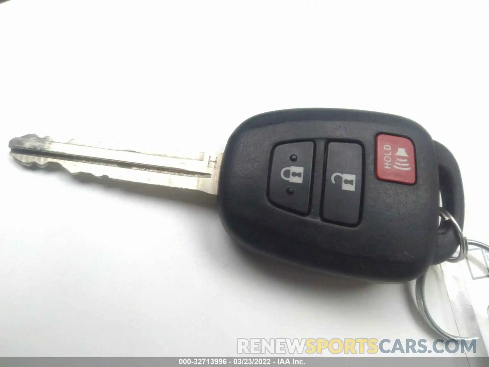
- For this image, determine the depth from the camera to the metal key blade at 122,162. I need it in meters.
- about 0.109 meters
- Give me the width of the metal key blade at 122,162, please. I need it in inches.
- about 0.3 inches
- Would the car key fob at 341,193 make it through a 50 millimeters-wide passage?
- yep
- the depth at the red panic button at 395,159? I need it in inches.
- about 3.5 inches
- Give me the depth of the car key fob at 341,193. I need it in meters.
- about 0.089 meters
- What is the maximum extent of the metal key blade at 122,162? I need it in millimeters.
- about 51 millimeters
